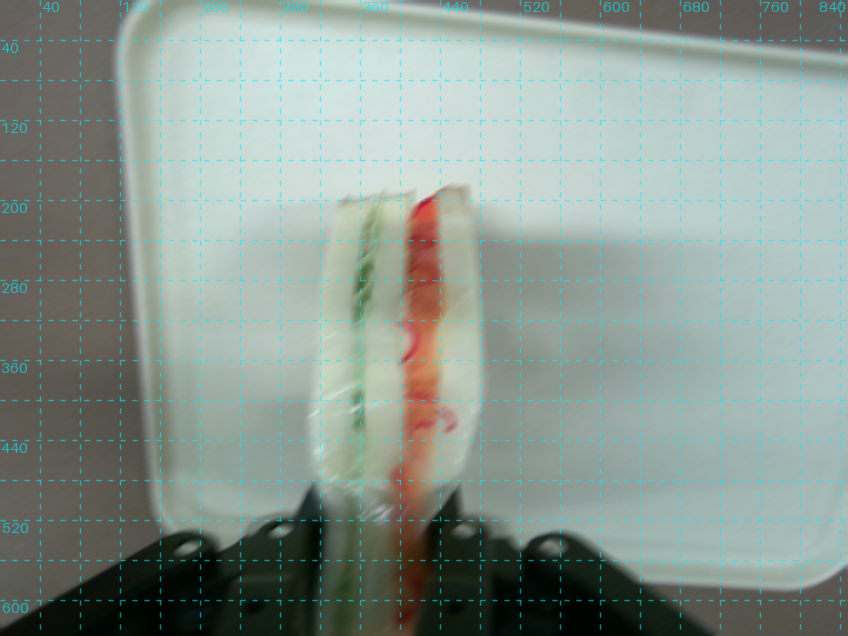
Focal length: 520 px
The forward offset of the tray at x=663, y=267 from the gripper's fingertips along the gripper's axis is 8.6 cm.
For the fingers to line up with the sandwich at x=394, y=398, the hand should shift 0.4 cm right.
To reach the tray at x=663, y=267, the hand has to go right.
